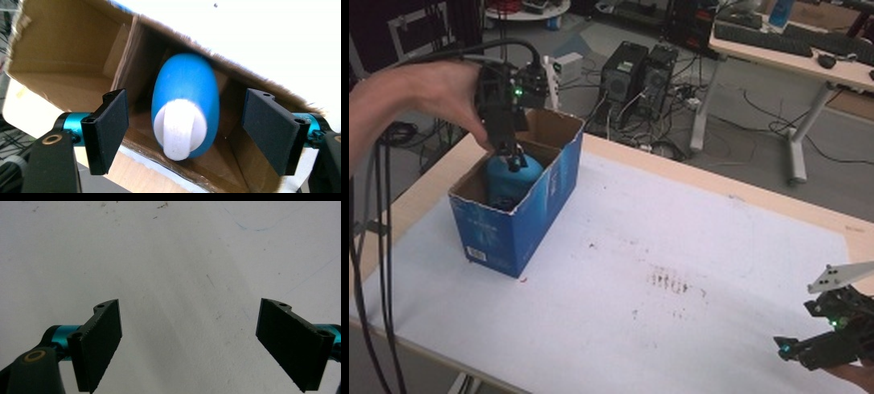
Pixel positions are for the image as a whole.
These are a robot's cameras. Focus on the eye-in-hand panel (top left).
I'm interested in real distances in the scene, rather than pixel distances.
Distance, pixel column 95, row 9 to pixel column 273, row 92? ~225 millimeters
From the camera, how far is the blue bottle located at column 185, row 94? ~117 millimeters
From pixel column 121, row 180, how far is the blue bottle located at column 185, row 94? ~307 millimeters
